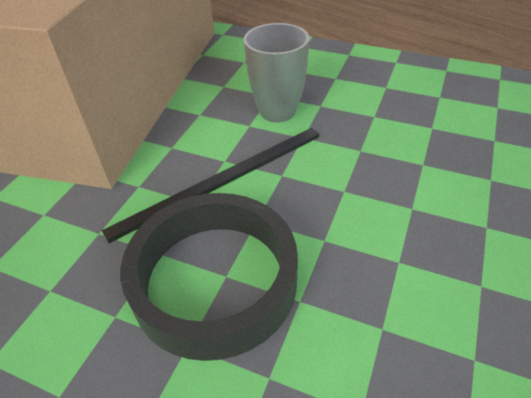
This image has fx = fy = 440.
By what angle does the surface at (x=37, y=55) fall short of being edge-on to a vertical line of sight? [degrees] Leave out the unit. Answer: 0
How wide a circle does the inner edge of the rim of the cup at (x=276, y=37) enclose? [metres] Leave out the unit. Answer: 0.043
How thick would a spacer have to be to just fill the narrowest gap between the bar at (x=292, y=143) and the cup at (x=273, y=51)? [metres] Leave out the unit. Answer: 0.021
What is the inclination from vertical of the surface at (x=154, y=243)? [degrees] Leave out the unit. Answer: 0
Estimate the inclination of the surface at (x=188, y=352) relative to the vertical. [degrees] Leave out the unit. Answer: 0
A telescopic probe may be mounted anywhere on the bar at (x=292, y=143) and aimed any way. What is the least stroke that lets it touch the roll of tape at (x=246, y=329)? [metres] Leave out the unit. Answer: 0.016
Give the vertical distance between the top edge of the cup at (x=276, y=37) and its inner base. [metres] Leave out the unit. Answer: 0.061
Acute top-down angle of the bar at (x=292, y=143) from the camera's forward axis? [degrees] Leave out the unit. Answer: 57
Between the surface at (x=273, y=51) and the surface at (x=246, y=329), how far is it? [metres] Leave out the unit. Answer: 0.226
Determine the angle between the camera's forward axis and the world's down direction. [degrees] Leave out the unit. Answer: 44
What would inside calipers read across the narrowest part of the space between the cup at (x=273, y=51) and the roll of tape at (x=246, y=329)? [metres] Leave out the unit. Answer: 0.099
